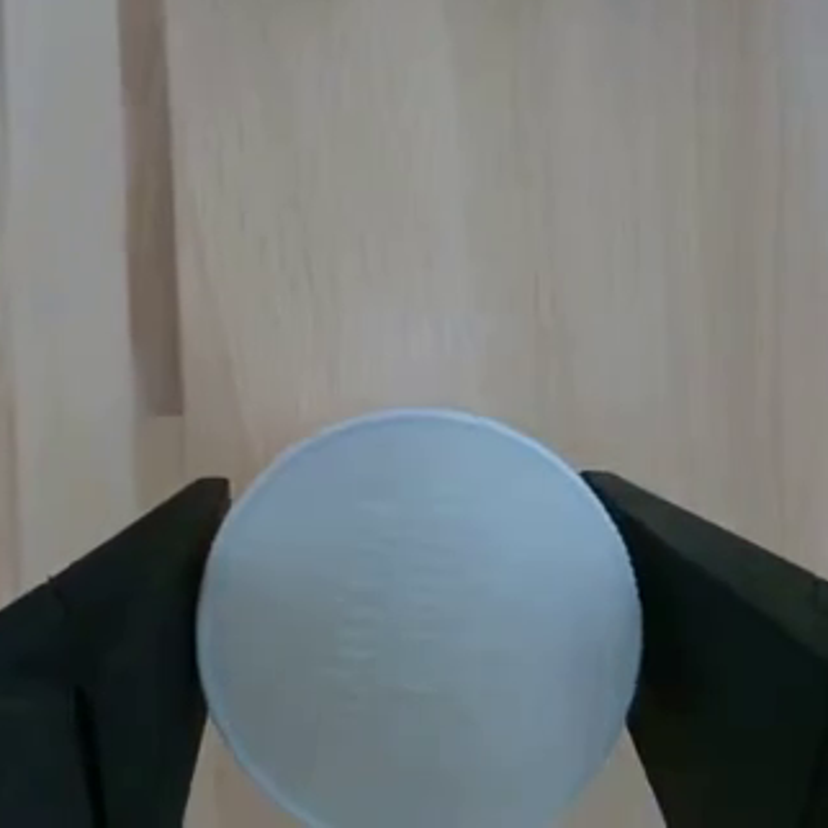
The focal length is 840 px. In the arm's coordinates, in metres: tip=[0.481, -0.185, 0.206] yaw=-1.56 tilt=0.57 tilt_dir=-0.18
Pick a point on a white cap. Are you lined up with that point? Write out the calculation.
White cap: at (253, 613)
Spot straight below the gripper: (404, 512)
Error right in the image: about -0.021 m
Error up in the image: about -0.011 m
Image right, in the arm's axes = (cos(yaw), sin(yaw)) = (cos(-1.56), sin(-1.56)) = (0.011, -1.000)
Image up, in the arm's axes = (-sin(yaw), cos(yaw)) = (1.000, 0.011)
Move = error right * image right + error up * image up = -0.021 * (0.011, -1.000) + (-0.011) * (1.000, 0.011) = (-0.011, 0.021) m
Goal = tip + move = (0.481, -0.185) + (-0.011, 0.021) = (0.470, -0.164) m
Distance to move = sqrt((-0.011)^2 + 0.021^2) = 0.024 m
Lined up (within 0.02 m)? 0.024 >= 0.02, so no
